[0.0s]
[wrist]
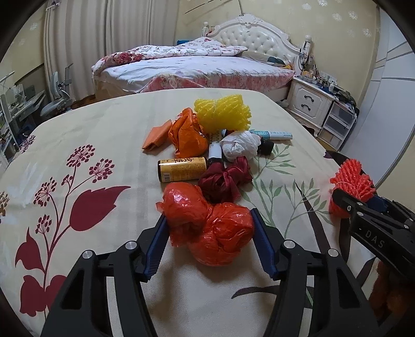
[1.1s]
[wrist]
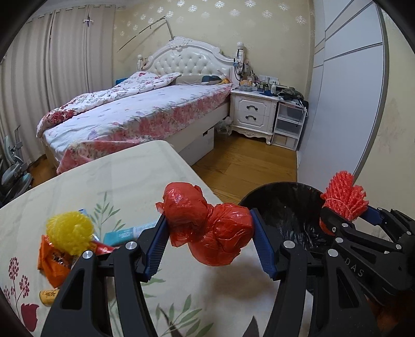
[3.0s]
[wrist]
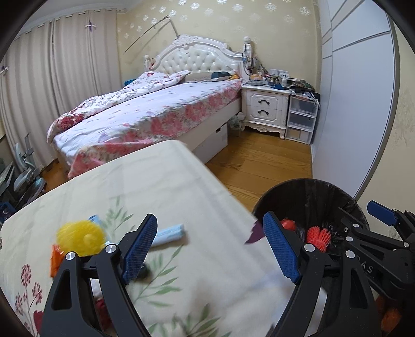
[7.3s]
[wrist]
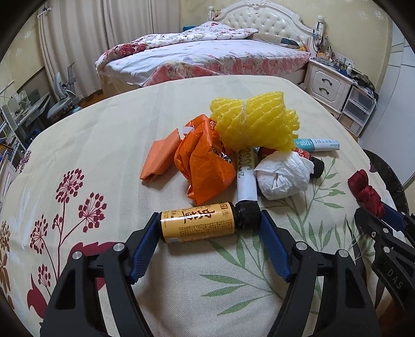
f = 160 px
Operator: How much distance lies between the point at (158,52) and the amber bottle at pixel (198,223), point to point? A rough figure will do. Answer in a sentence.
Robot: The point at (158,52) and the amber bottle at pixel (198,223) are 0.93 m apart.
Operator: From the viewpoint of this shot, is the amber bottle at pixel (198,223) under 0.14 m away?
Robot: yes
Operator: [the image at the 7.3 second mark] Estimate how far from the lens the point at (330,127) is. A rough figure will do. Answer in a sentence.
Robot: The point at (330,127) is at a depth of 0.20 m.
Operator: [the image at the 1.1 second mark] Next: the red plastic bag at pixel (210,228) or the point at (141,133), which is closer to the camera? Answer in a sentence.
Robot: Measured from the camera, the closer of the red plastic bag at pixel (210,228) and the point at (141,133) is the red plastic bag at pixel (210,228).
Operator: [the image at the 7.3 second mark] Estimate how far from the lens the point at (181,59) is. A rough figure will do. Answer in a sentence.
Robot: Judging by eye, the point at (181,59) is 0.47 m from the camera.
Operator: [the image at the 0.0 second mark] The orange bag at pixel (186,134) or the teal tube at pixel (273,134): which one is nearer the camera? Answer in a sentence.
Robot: Of the orange bag at pixel (186,134) and the teal tube at pixel (273,134), the camera is closer to the orange bag.
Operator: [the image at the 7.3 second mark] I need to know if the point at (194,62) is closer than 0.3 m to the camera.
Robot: no
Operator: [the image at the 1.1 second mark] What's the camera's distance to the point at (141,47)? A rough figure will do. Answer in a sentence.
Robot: The camera sees the point at (141,47) at a depth of 1.99 m.
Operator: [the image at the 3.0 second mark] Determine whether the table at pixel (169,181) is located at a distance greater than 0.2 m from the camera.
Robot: yes
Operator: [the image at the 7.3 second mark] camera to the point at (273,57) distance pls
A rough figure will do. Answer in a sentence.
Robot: From the lens, the point at (273,57) is about 0.75 m away.
